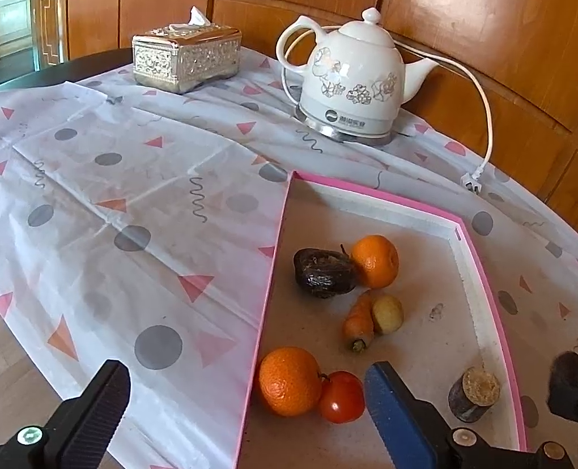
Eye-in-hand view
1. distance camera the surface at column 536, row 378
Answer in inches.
10 inches
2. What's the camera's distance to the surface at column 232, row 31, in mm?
551 millimeters
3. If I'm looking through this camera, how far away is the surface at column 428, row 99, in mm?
533 millimeters
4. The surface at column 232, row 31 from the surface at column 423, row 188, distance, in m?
0.43 meters
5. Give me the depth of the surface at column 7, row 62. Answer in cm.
237 centimeters
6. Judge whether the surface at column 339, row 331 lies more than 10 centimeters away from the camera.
yes
